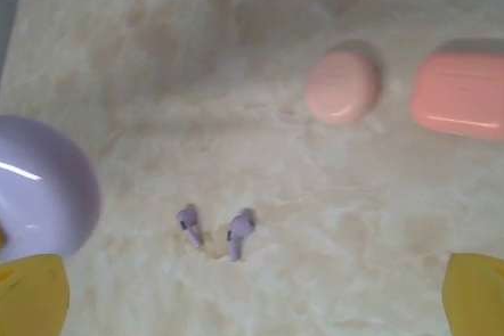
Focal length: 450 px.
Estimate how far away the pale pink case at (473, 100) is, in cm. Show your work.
Physical size ~ 4.3 cm
Opposite edges: (471, 135), (477, 52)
Size in pixels = sqrt((477 - 471)**2 + (135 - 52)**2) = 83 px
Distance = focal length * physical size / size in pixels = 450 * 4.3 / 83 = 23.3 cm
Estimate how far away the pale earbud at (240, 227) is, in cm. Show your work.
Physical size ~ 3.4 cm
Opposite edges: (229, 252), (250, 209)
Size in pixels = sqrt((250 - 229)**2 + (252 - 209)**2) = 48 px
Distance = focal length * physical size / size in pixels = 450 * 3.4 / 48 = 31.9 cm
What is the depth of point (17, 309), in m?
0.08
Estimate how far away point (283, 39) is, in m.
0.35
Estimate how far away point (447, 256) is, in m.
0.23
